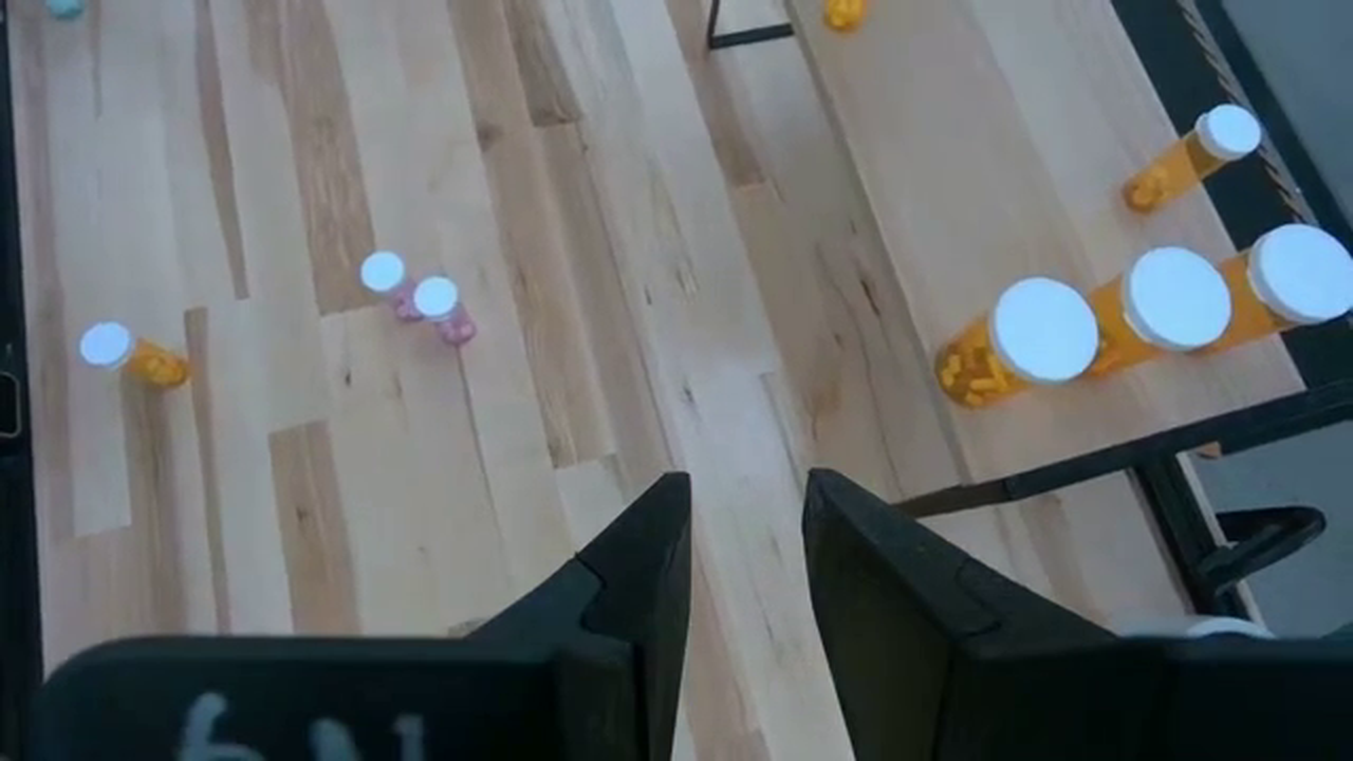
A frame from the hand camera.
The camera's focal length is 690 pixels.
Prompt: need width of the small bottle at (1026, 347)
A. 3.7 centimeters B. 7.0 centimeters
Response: A. 3.7 centimeters

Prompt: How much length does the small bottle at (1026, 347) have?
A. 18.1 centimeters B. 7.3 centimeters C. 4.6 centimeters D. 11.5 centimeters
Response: B. 7.3 centimeters

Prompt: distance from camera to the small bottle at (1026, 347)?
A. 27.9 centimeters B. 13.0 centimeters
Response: A. 27.9 centimeters

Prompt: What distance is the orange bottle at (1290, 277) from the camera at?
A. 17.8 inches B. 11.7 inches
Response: B. 11.7 inches

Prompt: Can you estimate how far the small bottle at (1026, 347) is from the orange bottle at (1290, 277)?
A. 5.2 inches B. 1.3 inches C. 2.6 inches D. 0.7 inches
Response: A. 5.2 inches

